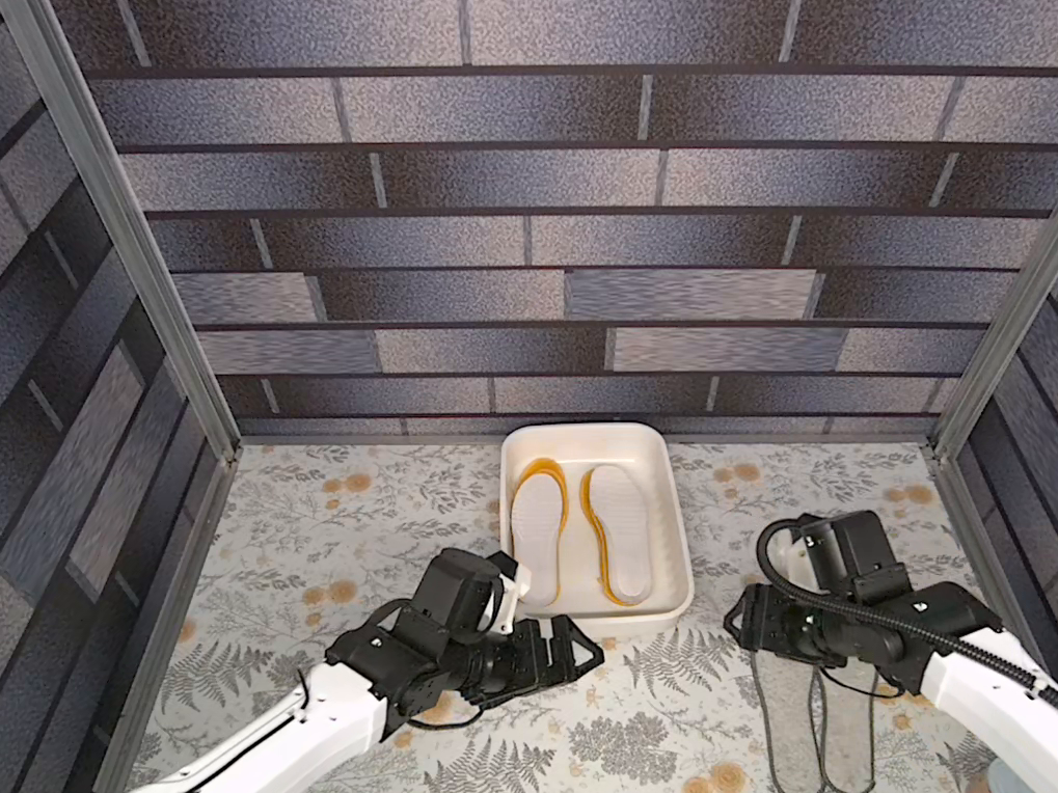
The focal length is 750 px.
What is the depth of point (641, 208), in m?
0.973
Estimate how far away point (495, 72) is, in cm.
85.3
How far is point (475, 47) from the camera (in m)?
0.833
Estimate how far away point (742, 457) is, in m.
1.217
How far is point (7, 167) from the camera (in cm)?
77.2
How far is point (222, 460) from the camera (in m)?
1.270
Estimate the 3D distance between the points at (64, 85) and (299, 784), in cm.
80.3
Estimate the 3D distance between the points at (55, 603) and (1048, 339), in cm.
129.8
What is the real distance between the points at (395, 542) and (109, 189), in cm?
56.8
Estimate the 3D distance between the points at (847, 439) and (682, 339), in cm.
34.3
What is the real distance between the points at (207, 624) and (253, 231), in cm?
52.8
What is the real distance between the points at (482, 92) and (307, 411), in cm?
58.5
